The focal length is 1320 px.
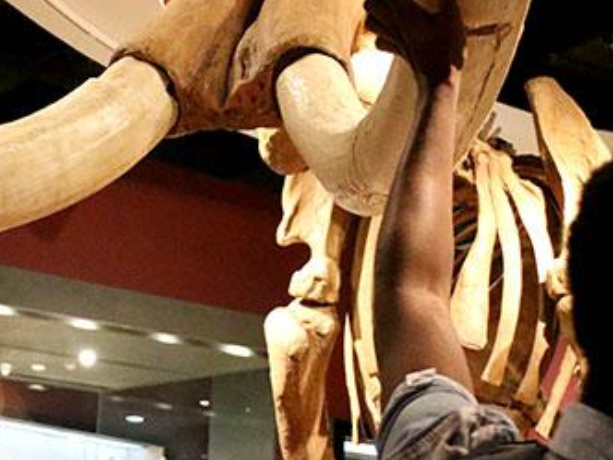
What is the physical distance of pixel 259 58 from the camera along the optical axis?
1.87 meters

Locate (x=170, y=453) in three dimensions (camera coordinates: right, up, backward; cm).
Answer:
(-55, -91, -543)

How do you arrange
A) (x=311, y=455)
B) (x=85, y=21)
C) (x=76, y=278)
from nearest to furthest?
(x=311, y=455) → (x=85, y=21) → (x=76, y=278)

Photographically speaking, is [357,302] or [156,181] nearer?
[357,302]

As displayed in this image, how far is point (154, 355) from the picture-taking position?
5.47 meters

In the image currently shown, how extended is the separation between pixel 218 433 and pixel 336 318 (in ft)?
8.37

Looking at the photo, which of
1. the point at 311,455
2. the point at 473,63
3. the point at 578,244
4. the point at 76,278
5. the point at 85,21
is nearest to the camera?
the point at 578,244

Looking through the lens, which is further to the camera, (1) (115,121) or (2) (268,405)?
(2) (268,405)

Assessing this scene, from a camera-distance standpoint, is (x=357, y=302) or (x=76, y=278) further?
(x=76, y=278)

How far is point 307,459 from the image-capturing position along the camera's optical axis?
3021mm

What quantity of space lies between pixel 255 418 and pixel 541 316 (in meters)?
2.30

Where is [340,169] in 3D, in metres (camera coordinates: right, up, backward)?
(0.05, 0.08, -1.74)

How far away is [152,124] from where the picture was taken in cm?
174

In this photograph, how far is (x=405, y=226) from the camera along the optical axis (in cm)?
136

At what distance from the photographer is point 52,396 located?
16.9 ft

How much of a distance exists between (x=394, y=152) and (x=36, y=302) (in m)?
3.75

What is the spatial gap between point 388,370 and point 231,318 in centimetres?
441

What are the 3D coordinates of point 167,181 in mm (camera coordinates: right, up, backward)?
(-646, 225, -6206)

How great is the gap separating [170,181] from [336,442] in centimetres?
148

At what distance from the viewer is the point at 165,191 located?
6191 mm

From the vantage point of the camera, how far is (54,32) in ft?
16.3

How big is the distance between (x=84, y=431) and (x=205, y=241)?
1.32m

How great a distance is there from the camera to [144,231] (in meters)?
6.08
